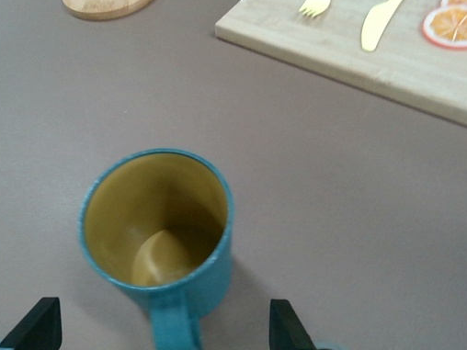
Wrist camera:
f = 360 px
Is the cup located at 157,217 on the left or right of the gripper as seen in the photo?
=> left
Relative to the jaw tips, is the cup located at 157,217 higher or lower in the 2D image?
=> higher
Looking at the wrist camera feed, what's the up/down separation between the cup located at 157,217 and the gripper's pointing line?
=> 0.030 m up
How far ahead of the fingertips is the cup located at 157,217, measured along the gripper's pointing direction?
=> 0.103 m
